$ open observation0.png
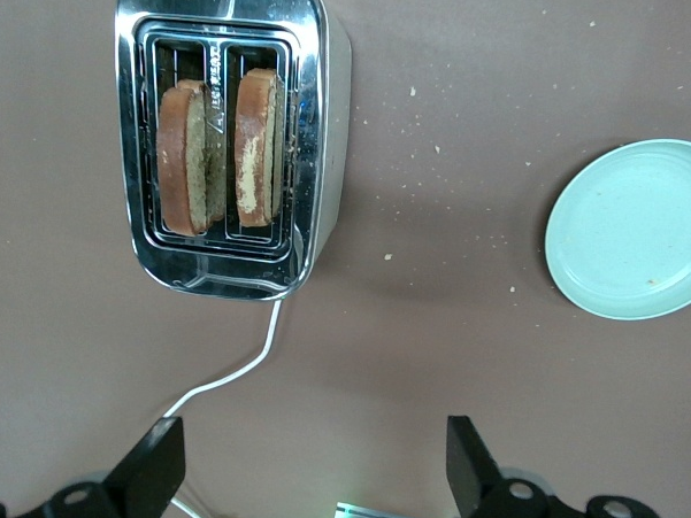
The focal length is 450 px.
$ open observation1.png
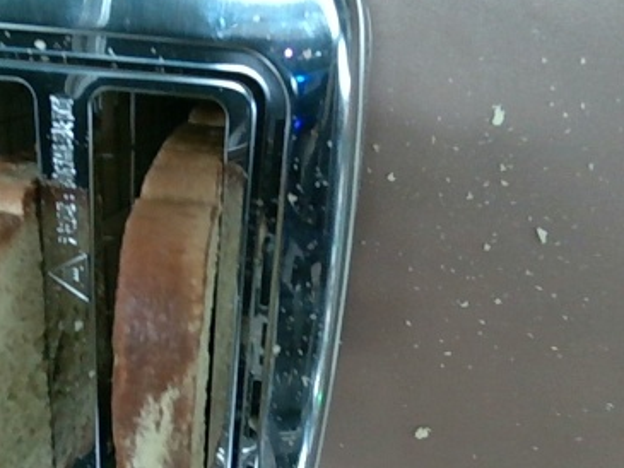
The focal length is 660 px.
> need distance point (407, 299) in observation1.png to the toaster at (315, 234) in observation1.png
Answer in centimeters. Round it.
The toaster at (315, 234) in observation1.png lies at a distance from point (407, 299) in observation1.png of about 21cm.
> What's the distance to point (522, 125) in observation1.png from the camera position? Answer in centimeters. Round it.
From the look of it, point (522, 125) in observation1.png is 34cm from the camera.
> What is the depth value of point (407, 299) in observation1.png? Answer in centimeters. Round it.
Measured from the camera, point (407, 299) in observation1.png is 37cm away.
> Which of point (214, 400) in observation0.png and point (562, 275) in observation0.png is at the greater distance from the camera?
Checking point (214, 400) in observation0.png against point (562, 275) in observation0.png, the farther from the camera turns out to be point (214, 400) in observation0.png.
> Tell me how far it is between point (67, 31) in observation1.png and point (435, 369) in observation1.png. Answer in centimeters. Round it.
The direct distance between point (67, 31) in observation1.png and point (435, 369) in observation1.png works out to 28cm.
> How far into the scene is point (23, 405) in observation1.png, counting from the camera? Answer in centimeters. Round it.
The distance from the camera to point (23, 405) in observation1.png is 17cm.
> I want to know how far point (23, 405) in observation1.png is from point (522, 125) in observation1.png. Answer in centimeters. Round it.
A straight line from point (23, 405) in observation1.png to point (522, 125) in observation1.png would be 27cm long.
